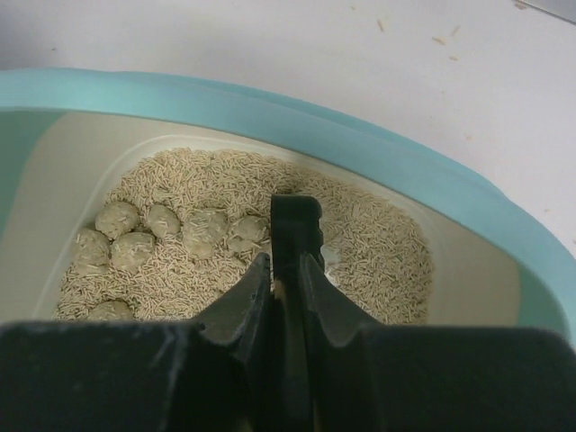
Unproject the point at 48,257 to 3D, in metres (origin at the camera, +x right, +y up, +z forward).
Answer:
(-0.176, -0.029, 0.253)

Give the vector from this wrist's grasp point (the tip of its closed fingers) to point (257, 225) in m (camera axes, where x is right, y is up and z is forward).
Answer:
(-0.024, 0.012, 0.136)

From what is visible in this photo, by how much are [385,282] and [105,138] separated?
0.236m

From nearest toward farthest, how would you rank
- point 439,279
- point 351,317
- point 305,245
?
point 351,317
point 305,245
point 439,279

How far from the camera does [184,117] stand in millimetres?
135

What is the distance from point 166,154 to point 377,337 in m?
0.283

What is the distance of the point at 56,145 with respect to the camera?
8.53 inches

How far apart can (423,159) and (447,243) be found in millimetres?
151

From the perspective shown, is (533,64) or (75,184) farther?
(533,64)

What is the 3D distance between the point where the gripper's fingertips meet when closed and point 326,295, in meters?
0.054

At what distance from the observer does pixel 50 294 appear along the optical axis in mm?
264

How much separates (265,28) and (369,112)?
0.360 ft

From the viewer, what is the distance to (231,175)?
28.5 centimetres

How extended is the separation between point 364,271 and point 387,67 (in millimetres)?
166

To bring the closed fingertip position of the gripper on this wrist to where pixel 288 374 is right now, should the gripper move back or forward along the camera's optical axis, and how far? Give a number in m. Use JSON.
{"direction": "back", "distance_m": 0.062}

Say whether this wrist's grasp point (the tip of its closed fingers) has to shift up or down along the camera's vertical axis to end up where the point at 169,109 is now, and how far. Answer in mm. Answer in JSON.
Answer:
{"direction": "up", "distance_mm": 60}

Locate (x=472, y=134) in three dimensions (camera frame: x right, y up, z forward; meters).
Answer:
(0.149, 0.068, 0.282)

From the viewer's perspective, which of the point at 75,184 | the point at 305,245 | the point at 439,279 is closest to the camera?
the point at 305,245

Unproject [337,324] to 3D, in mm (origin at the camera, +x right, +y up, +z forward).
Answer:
(11, -23, 76)

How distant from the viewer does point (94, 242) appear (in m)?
0.260

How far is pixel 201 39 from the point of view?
287 mm

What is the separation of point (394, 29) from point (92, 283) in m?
0.317

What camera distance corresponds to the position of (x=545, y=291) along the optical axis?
0.116 m

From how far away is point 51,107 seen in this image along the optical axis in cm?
13.1

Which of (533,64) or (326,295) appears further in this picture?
(533,64)

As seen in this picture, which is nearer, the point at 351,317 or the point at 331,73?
the point at 351,317

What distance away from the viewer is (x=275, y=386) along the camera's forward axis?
87 millimetres
